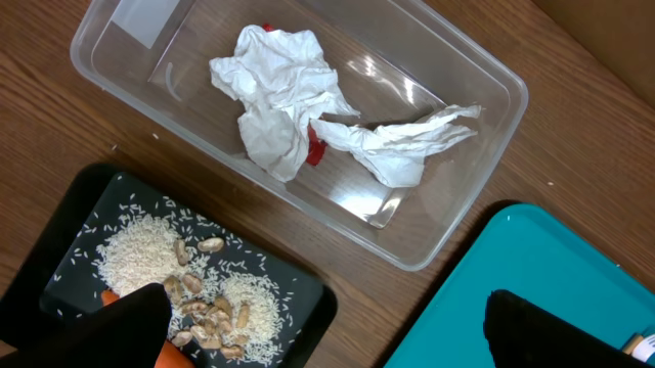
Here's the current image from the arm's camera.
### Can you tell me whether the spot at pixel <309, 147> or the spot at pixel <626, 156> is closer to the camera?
the spot at pixel <309, 147>

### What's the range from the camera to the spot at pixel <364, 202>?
approximately 363 millimetres

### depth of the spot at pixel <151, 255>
approximately 335 millimetres

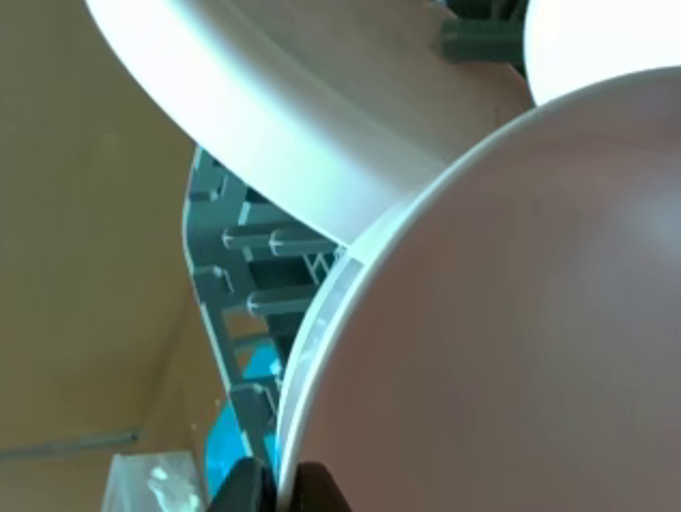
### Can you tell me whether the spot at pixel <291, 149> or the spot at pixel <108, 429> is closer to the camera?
the spot at pixel <291, 149>

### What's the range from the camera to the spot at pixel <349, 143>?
approximately 151 millimetres

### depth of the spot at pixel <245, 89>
approximately 150 millimetres

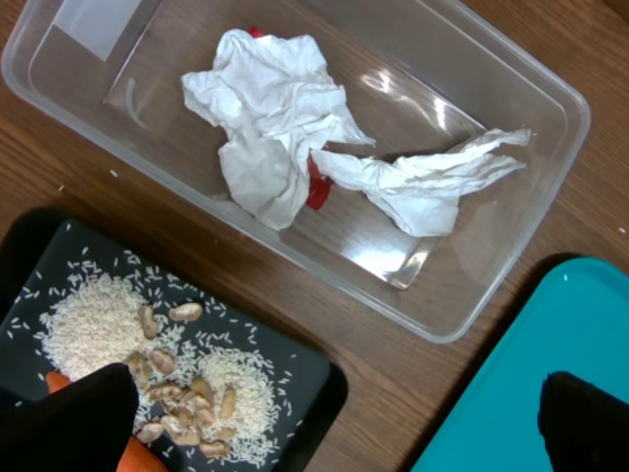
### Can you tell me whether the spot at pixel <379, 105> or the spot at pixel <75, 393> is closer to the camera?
the spot at pixel <75, 393>

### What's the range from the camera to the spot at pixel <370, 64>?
approximately 350 millimetres

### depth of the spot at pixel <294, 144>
approximately 312 millimetres

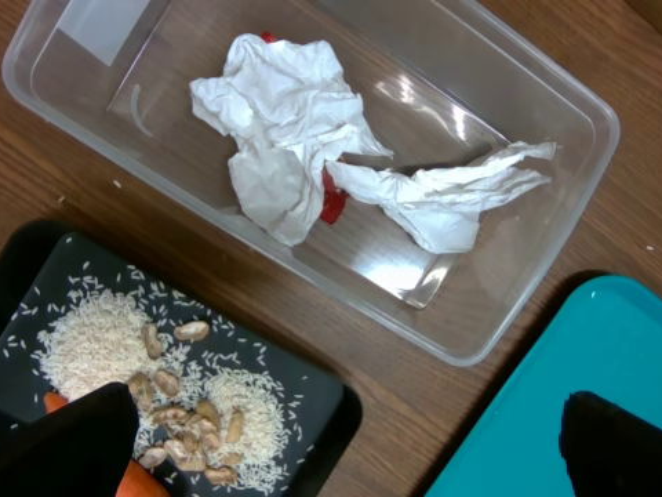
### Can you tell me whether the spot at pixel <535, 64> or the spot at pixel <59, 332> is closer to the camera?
the spot at pixel <535, 64>

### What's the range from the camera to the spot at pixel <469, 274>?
approximately 366 millimetres

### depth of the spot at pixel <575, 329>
approximately 373 millimetres

